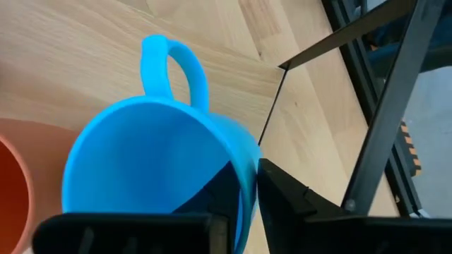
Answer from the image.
**How far left or right of the fingertips is the handle? A rough figure will do.**
4 centimetres to the left

**In the wrist-mounted camera's picture, how far above or below the tool's aim does the handle appear? A rough figure will do.**
6 centimetres up

